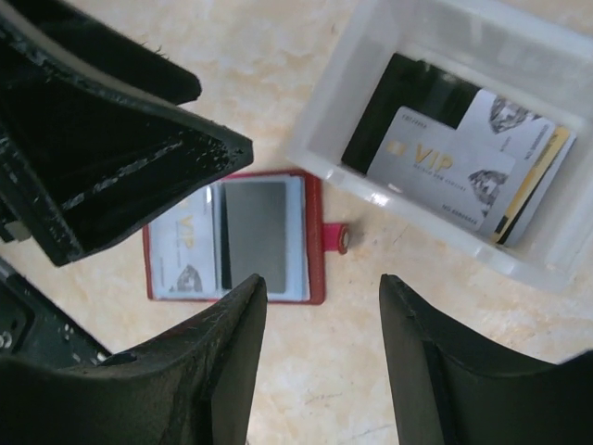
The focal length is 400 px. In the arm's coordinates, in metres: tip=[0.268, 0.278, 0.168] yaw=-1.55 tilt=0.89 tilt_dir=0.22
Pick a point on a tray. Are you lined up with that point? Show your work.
Tray: at (508, 31)
Going straight down, the gripper lands at: (377, 252)
Error right in the picture ≈ 0.076 m
Error up in the picture ≈ 0.118 m
Picture right, in the arm's axes = (cos(yaw), sin(yaw)) = (cos(-1.55), sin(-1.55)) = (0.021, -1.000)
Picture up, in the arm's axes = (-sin(yaw), cos(yaw)) = (1.000, 0.021)
Move = error right × picture right + error up × picture up = 0.076 × (0.021, -1.000) + 0.118 × (1.000, 0.021) = (0.120, -0.074) m
New position = tip + move = (0.268, 0.278) + (0.120, -0.074) = (0.388, 0.204) m
Distance to move = √(0.120² + (-0.074)²) = 0.141 m
Lined up (within 0.02 m)? 0.141 ≥ 0.02, so no
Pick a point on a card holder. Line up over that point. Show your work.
Card holder: at (230, 236)
Going straight down, the gripper lands at: (377, 252)
Error right in the picture ≈ -0.115 m
Error up in the picture ≈ 0.010 m
Picture right, in the arm's axes = (cos(yaw), sin(yaw)) = (cos(-1.55), sin(-1.55)) = (0.021, -1.000)
Picture up, in the arm's axes = (-sin(yaw), cos(yaw)) = (1.000, 0.021)
Move = error right × picture right + error up × picture up = -0.115 × (0.021, -1.000) + 0.010 × (1.000, 0.021) = (0.008, 0.115) m
New position = tip + move = (0.268, 0.278) + (0.008, 0.115) = (0.276, 0.393) m
Distance to move = √(0.008² + 0.115²) = 0.115 m
Already lined up (within 0.02 m)? 0.115 ≥ 0.02, so no
